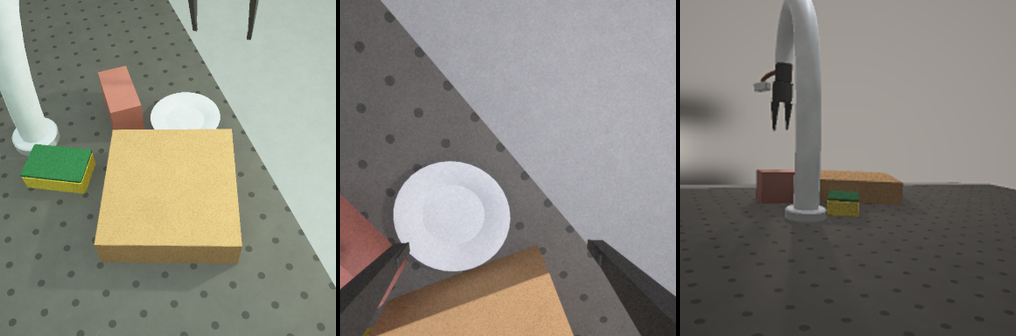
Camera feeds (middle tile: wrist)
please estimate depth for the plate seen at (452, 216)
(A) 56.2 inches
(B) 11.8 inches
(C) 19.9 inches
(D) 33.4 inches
B
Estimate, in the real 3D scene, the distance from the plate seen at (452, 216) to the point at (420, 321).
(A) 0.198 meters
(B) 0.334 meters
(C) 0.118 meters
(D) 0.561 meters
C
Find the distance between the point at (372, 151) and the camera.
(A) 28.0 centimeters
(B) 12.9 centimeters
A
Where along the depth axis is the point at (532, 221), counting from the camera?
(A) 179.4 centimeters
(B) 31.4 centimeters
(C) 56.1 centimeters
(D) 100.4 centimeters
B
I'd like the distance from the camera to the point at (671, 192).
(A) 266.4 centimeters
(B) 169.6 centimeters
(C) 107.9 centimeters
C
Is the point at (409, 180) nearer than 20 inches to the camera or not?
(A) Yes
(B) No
A
